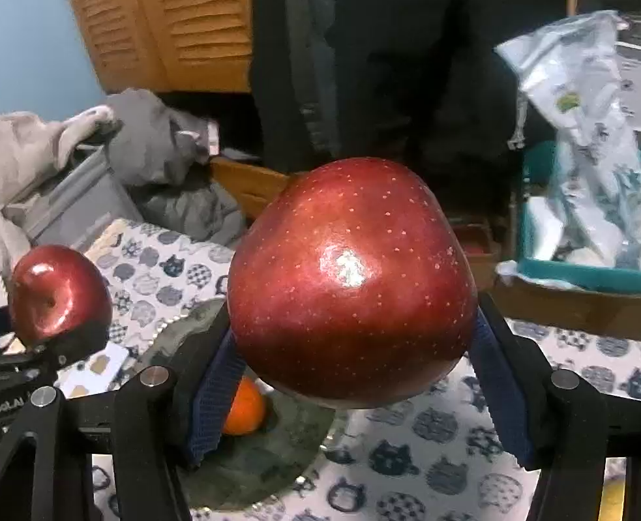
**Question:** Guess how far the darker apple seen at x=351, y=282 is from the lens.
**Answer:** 7.7 cm.

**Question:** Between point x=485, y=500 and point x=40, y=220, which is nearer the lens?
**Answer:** Point x=485, y=500 is in front.

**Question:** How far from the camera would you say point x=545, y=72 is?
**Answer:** Around 38.9 cm.

